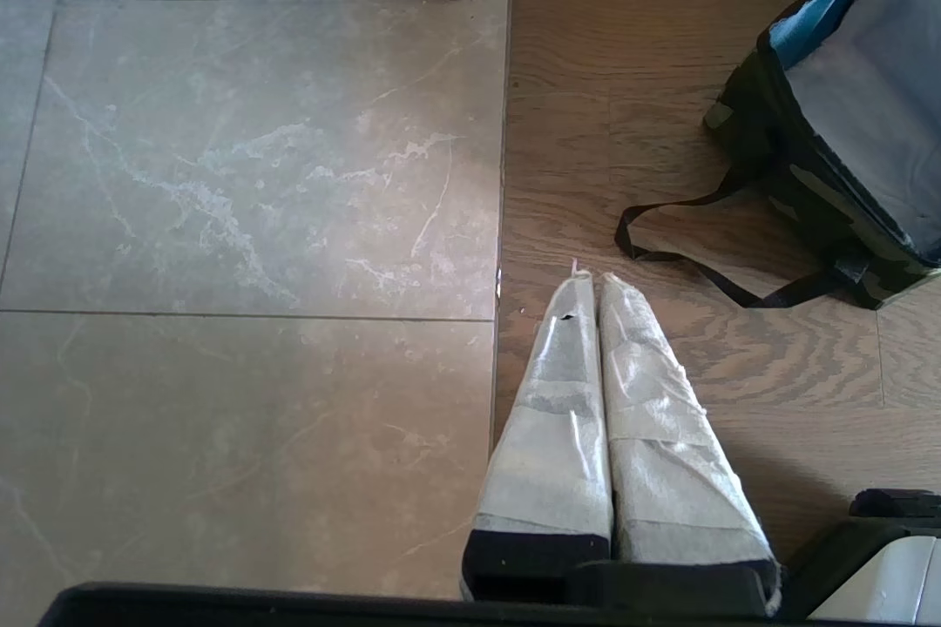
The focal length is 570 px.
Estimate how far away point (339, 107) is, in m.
0.725
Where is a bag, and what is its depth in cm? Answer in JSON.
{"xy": [886, 120], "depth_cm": 67.2}
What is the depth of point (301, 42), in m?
0.745
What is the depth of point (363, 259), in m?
0.683
